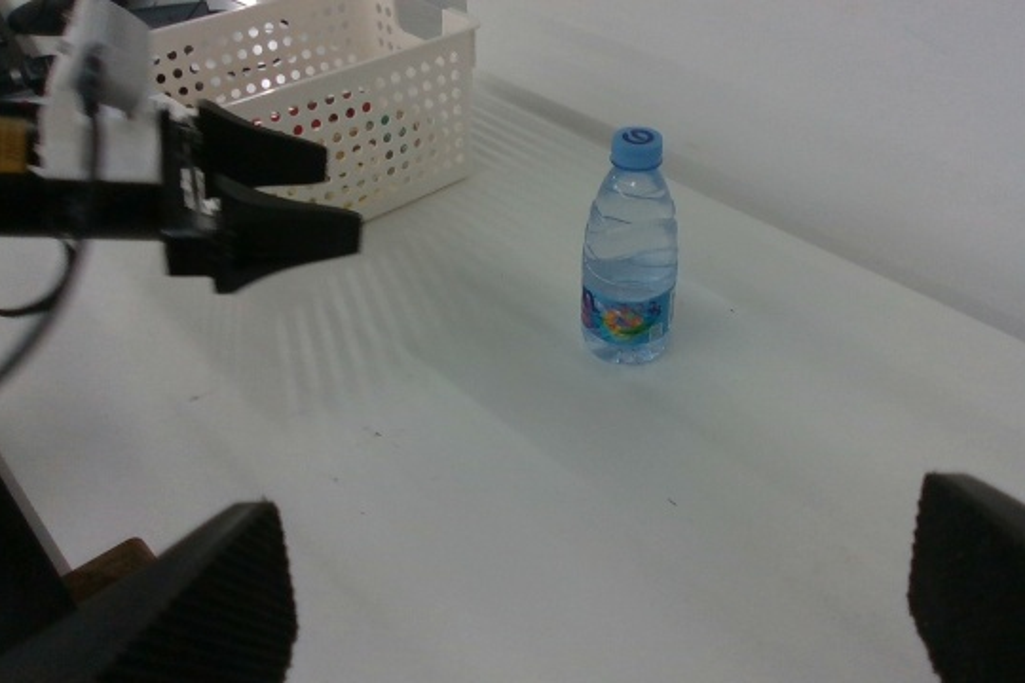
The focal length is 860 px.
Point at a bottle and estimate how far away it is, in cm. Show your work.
Location: (627, 257)
Edges: (630, 128), (630, 363)
Size in the image = 363 − 128 = 235 px
Real size ≈ 16.4 cm
Distance = focal length × real size / size in the image = 860 × 16.4 / 235 = 60.0 cm
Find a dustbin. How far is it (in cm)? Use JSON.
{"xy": [374, 105], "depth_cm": 70.2}
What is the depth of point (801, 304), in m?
0.67
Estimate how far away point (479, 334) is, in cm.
63.4
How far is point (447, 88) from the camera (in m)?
0.75
